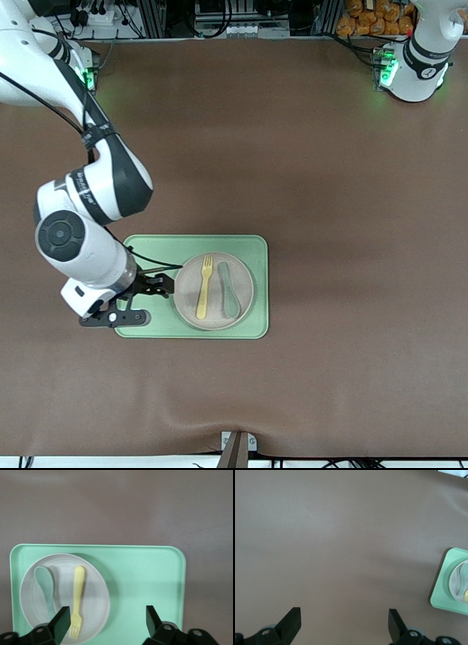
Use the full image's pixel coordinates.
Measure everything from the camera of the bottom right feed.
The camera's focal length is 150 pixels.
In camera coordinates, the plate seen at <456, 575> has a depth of 0.607 m.
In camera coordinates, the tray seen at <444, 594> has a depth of 0.627 m.
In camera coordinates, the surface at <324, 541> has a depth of 0.594 m.
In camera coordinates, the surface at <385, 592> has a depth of 0.625 m.
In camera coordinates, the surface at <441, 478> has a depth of 0.575 m.
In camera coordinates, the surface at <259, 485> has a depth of 0.564 m.
